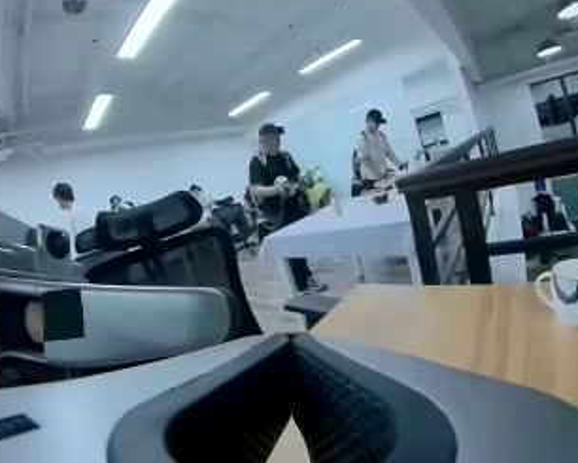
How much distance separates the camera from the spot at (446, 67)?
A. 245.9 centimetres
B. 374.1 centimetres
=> B
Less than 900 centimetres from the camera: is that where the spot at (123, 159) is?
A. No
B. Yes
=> B
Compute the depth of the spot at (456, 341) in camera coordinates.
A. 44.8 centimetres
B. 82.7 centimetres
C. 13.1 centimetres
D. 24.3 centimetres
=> A
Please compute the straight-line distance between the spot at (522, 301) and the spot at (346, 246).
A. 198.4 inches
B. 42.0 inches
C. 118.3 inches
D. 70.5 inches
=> B
